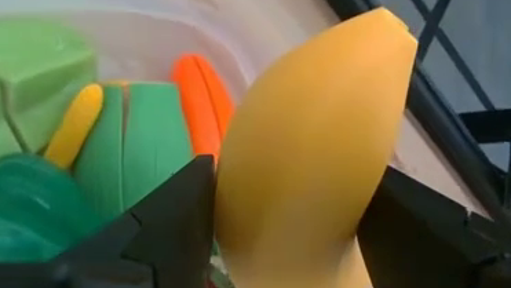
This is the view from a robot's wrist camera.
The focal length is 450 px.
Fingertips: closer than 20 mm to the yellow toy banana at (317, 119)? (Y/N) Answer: N
